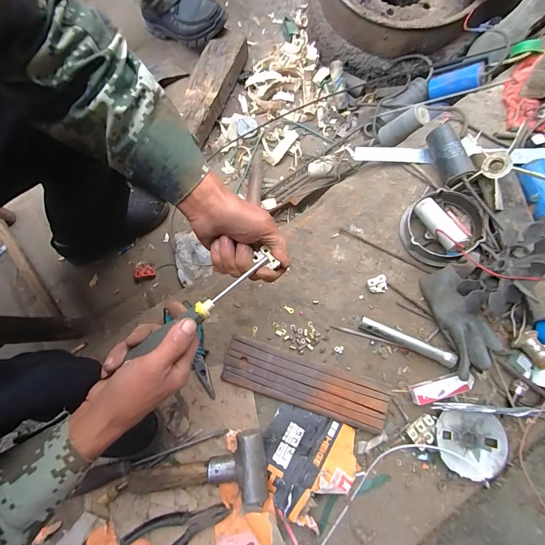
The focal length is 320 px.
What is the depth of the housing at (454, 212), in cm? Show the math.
Opposite edges: (405, 249), (476, 204)
Real size parallel to the image plane ≈ 14.6 cm
Apparent size = √((476 − 405)² + (249 − 204)²) = 84 px
Distance from the camera = focal length × real size ÷ apparent size = 320 × 14.6 ÷ 84 = 55.6 cm
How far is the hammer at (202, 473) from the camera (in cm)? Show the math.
Opposite edges: (127, 476), (267, 475)
Real size parallel to the image plane ≈ 20.4 cm
Apparent size = √((267 − 127)² + (476 − 475)²) = 140 px
Distance from the camera = focal length × real size ÷ apparent size = 320 × 20.4 ÷ 140 = 46.6 cm
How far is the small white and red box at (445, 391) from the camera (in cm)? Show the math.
Opposite edges: (411, 397), (474, 378)
Real size parallel to the image plane ≈ 10.4 cm
Apparent size = √((474 − 411)² + (397 − 378)²) = 66 px
Distance from the camera = focal length × real size ÷ apparent size = 320 × 10.4 ÷ 66 = 50.4 cm
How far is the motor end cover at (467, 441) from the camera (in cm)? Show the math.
Opposite edges: (436, 444), (508, 444)
Real size parallel to the image plane ≈ 10.7 cm
Apparent size = 508 − 436 = 72 px
Distance from the camera = focal length × real size ÷ apparent size = 320 × 10.7 ÷ 72 = 47.6 cm
